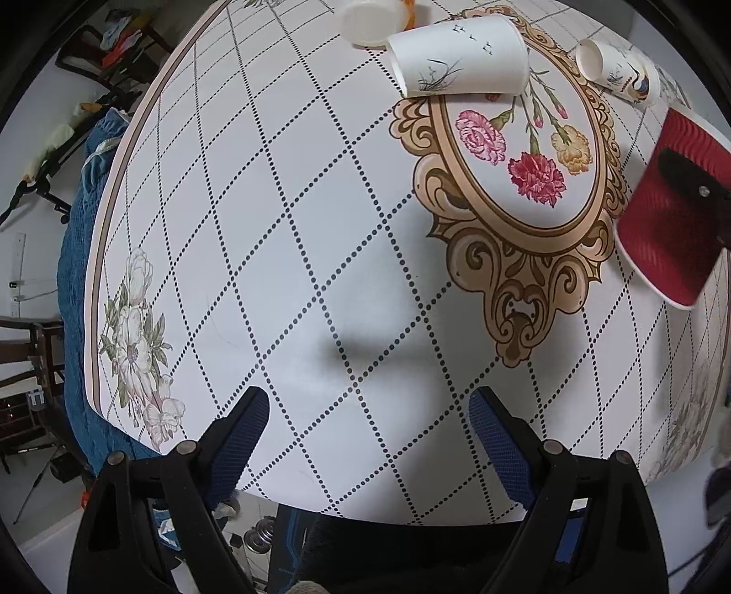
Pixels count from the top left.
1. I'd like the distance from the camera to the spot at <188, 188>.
approximately 181 mm
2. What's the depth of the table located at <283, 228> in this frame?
approximately 174 mm
